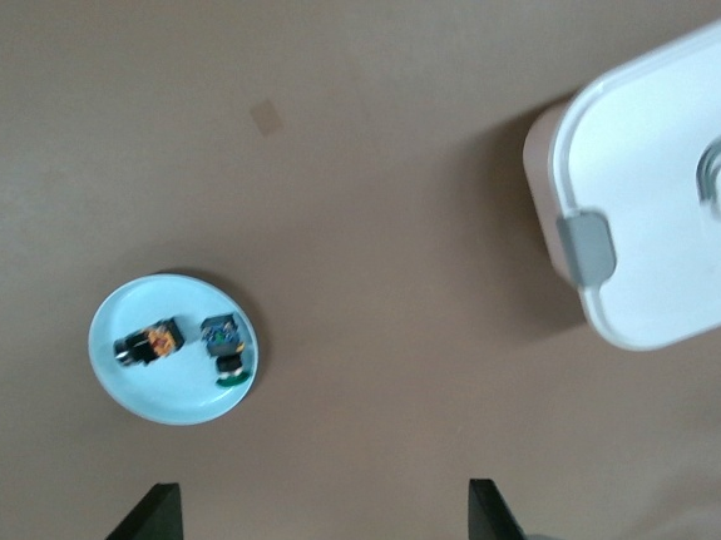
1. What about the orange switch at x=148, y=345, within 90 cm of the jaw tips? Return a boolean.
True
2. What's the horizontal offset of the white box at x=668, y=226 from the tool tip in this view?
Right by 25.6 cm
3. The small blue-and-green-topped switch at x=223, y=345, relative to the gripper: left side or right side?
Left
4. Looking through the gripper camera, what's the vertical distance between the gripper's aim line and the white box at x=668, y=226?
Up by 10.6 cm
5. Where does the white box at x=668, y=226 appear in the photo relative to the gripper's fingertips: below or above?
Above
